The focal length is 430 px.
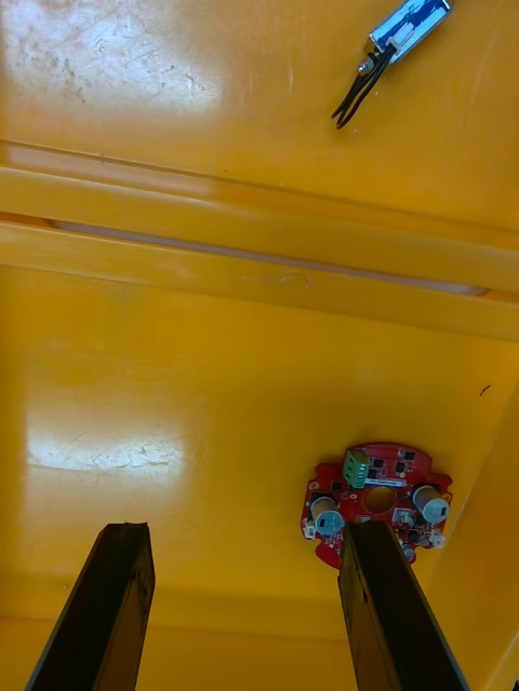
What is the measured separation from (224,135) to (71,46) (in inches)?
2.82

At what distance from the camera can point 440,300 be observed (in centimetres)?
15.2

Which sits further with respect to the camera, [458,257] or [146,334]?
[146,334]

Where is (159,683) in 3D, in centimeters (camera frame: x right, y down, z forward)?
(-6.0, 23.5, 28.2)

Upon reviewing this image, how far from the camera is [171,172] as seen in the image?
0.194 metres

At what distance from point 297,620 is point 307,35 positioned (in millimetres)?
357

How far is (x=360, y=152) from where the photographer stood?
7.62 inches

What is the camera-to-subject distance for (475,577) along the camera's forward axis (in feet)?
0.835

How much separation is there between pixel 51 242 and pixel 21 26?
10.6 cm

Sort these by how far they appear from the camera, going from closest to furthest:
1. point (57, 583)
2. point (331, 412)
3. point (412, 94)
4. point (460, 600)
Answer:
point (412, 94) < point (331, 412) < point (460, 600) < point (57, 583)

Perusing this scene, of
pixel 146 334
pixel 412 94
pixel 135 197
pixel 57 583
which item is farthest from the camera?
pixel 57 583

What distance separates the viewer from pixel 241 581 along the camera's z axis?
28.8cm

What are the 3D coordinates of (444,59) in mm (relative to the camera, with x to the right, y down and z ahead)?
(84, -119, 181)

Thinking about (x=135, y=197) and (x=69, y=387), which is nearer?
(x=135, y=197)

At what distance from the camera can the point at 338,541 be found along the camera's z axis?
10.03 inches

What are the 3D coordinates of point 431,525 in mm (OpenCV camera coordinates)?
(112, 117, 258)

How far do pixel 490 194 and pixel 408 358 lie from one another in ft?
0.296

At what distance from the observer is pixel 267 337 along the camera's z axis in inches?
8.81

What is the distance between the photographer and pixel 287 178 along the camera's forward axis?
197 mm

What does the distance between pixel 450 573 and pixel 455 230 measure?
22.2 cm

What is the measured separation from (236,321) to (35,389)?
11.7 centimetres

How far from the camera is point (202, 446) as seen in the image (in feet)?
0.811

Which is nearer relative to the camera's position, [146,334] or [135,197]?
[135,197]
